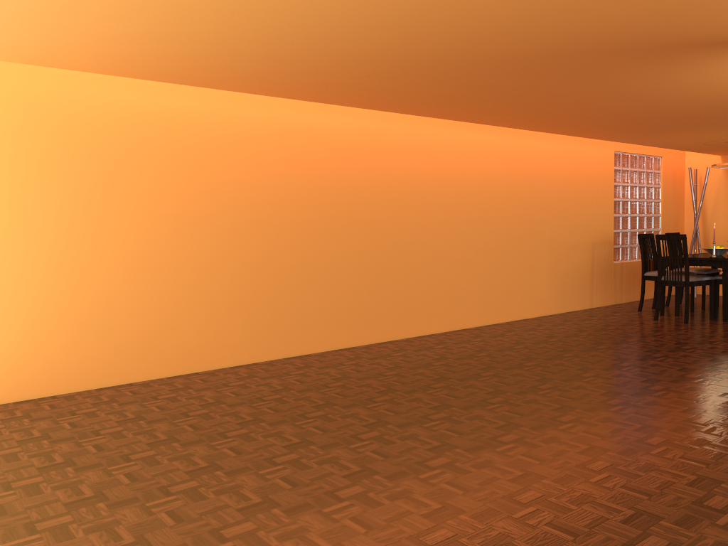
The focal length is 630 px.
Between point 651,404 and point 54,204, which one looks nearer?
point 651,404

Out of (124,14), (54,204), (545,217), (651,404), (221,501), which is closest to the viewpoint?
(221,501)

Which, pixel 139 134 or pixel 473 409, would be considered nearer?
pixel 473 409

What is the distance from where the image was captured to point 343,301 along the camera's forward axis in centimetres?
476

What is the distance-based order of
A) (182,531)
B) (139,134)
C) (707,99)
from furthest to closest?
(707,99)
(139,134)
(182,531)

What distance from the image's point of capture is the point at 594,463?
2.36 metres

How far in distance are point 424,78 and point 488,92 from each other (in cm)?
58

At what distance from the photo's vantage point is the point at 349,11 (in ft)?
7.78

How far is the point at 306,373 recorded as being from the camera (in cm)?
396

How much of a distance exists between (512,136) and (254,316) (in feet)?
10.1

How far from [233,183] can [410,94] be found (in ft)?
4.22

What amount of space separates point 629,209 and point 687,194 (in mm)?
1340

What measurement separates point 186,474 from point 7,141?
2151 millimetres

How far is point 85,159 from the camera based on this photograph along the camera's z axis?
3590 millimetres

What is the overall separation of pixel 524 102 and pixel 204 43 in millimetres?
2277

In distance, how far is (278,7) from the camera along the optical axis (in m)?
2.32

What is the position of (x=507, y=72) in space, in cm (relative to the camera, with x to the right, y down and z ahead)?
(77, -107, 337)

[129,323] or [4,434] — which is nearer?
[4,434]

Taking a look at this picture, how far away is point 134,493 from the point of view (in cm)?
218

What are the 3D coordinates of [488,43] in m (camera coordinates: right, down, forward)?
(0.55, -1.03, 2.82)

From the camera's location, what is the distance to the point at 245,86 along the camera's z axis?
3556 mm

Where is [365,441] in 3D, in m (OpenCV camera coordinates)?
(0.00, 0.71, 2.66)

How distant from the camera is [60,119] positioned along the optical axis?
11.5 ft
